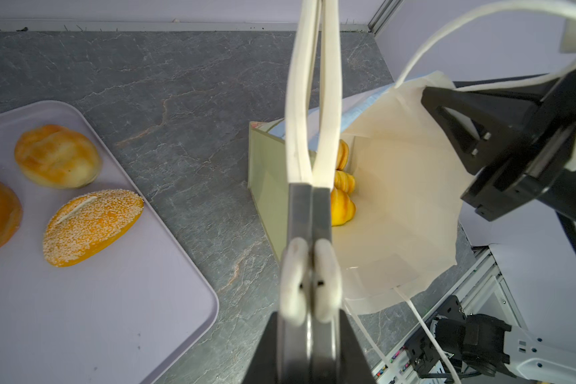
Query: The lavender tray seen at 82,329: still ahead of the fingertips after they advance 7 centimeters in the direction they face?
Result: Yes.
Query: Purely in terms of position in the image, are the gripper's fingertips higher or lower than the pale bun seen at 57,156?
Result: Lower.
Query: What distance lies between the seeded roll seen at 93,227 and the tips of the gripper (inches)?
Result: 12
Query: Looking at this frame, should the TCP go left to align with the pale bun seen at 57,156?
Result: Yes.
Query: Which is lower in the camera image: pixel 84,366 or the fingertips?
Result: Pixel 84,366.
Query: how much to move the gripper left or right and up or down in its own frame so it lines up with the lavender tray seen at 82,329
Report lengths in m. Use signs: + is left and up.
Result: +0.28, -0.18
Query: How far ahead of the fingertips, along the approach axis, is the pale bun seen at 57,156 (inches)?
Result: 8
